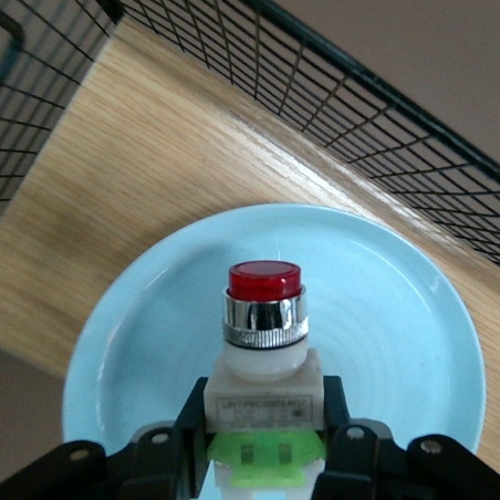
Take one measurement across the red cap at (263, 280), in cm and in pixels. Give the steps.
Actual size ≈ 2.4 cm
Opposite edges: (229, 280), (300, 280)
Size in pixels = 300 - 229 = 71 px
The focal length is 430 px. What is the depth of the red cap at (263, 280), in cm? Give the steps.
Depth = focal length × actual size / size in pixels = 430 × 2.4 / 71 = 14.5 cm
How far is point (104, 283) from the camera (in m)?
0.191
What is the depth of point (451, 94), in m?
0.360
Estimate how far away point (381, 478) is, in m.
0.105
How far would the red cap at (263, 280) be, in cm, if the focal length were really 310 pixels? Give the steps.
Depth = focal length × actual size / size in pixels = 310 × 2.4 / 71 = 10.5 cm
